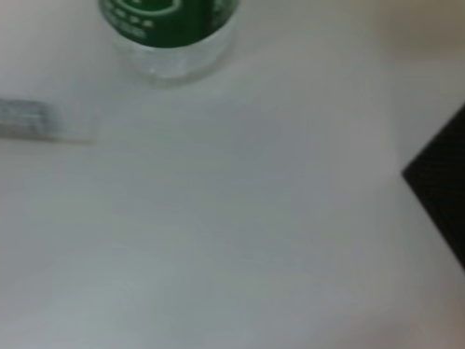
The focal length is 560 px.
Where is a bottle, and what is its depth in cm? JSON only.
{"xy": [170, 39], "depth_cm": 21.7}
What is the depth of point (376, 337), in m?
0.22
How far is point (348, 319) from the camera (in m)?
0.22
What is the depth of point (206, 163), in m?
0.24
